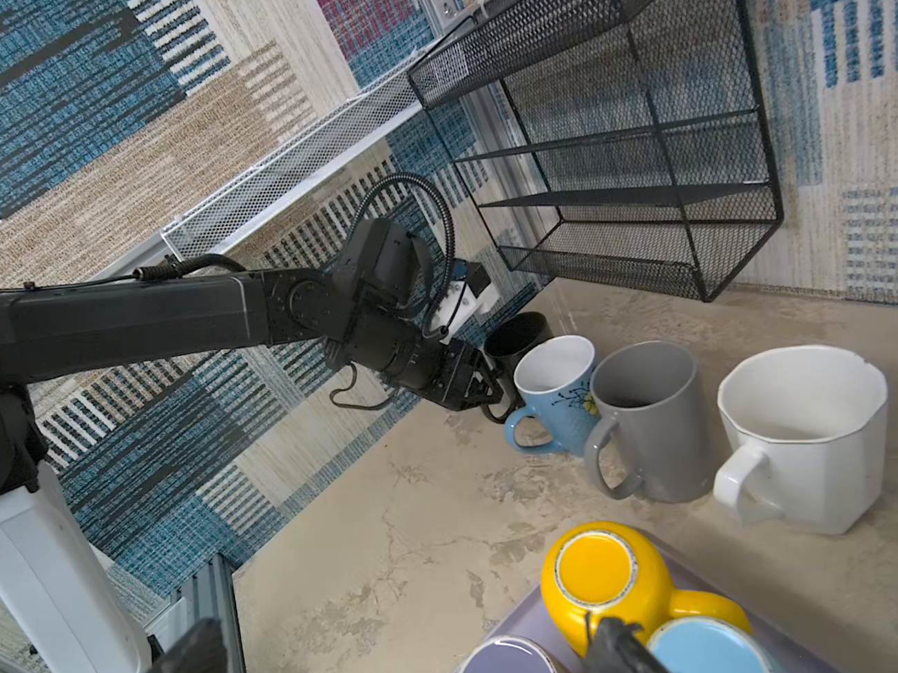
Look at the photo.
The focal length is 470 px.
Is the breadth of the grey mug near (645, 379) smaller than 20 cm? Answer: yep
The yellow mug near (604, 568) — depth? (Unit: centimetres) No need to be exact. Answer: 30 cm
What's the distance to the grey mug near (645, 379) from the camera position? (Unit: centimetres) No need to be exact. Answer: 42 cm
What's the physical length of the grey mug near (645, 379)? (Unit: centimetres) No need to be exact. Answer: 13 cm
